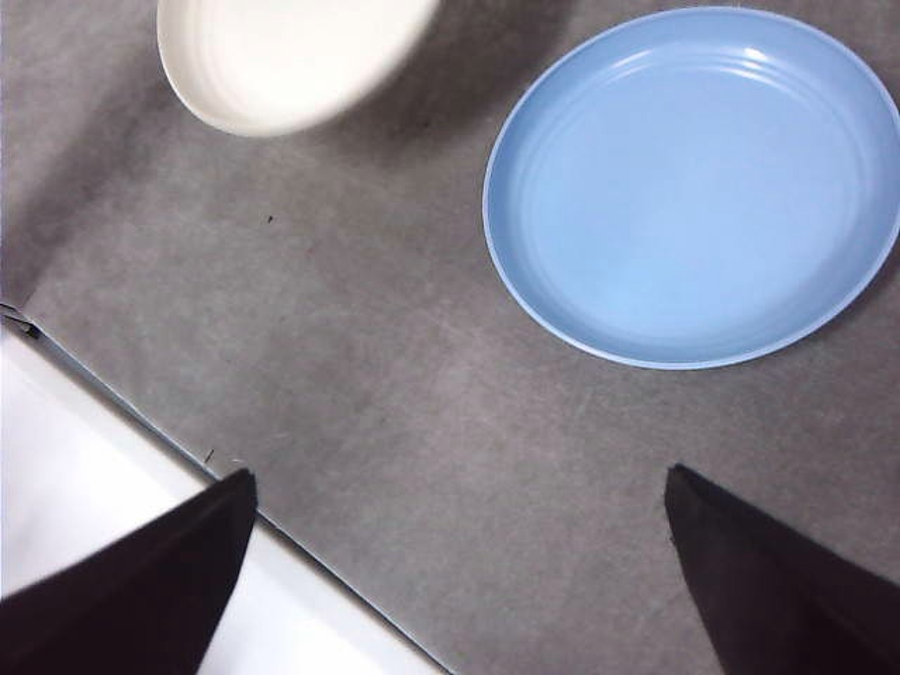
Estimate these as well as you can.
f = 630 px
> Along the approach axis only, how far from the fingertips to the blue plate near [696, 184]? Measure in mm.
240 millimeters.
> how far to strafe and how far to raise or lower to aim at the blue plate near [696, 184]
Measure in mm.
Right 125 millimeters, up 24 millimeters.
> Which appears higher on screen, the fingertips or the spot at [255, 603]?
The fingertips.
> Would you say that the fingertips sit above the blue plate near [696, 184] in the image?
No.
